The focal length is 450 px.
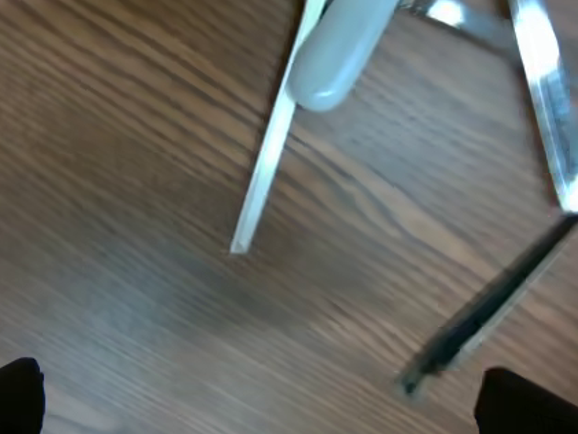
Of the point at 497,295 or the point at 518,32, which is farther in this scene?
the point at 497,295

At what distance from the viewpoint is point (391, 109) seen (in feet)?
0.579

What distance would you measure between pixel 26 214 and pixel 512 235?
204 mm

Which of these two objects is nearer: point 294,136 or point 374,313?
point 294,136

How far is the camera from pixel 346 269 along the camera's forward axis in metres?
0.192

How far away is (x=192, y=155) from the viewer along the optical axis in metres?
0.177

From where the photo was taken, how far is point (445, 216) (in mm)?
189

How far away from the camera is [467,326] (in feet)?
0.661

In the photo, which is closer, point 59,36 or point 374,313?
point 59,36

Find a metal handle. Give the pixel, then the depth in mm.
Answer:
(262, 181), 180 mm

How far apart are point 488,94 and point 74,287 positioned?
0.614 ft

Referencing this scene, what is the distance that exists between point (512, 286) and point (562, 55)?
0.095m

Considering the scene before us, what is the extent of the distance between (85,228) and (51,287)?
3.2 cm

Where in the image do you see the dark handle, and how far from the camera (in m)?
[482, 317], 0.201 m

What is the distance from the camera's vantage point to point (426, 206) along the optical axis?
187mm

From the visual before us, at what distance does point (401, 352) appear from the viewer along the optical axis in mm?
203

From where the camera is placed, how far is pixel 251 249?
0.615 ft

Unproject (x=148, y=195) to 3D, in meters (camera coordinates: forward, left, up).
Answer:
(0.180, 0.057, 0.009)

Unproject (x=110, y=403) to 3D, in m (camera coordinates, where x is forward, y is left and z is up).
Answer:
(0.202, 0.084, -0.087)
